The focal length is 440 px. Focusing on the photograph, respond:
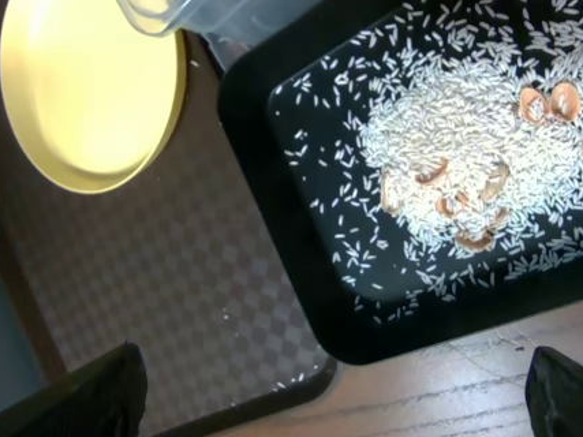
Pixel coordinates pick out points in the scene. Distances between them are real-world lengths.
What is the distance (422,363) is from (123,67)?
29.9 centimetres

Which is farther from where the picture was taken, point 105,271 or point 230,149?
point 105,271

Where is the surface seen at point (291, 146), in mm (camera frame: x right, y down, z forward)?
(1, -46, 289)

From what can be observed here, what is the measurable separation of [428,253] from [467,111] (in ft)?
0.27

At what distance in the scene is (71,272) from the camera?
1.328ft

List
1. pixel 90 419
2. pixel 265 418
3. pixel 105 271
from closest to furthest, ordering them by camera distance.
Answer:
pixel 90 419 → pixel 265 418 → pixel 105 271

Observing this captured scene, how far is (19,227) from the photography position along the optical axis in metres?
0.43

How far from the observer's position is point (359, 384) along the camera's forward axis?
0.29 meters

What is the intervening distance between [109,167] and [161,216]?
0.199ft

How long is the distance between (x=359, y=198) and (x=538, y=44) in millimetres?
126

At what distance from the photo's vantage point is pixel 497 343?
24.4cm

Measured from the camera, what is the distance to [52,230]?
409 millimetres

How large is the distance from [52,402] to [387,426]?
254mm

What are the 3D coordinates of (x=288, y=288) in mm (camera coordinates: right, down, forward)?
(-1, 48, 303)

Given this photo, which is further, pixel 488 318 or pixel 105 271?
pixel 105 271

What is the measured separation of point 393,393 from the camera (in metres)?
0.28

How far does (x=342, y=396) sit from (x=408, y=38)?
0.23 metres

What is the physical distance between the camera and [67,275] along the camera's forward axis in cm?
40.8

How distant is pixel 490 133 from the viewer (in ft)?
0.75

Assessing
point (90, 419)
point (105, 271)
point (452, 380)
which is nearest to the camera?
point (90, 419)

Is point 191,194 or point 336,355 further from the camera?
point 191,194

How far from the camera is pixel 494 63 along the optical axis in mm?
225

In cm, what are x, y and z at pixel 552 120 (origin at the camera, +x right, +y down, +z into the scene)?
(13.4, -5.0, 21.5)
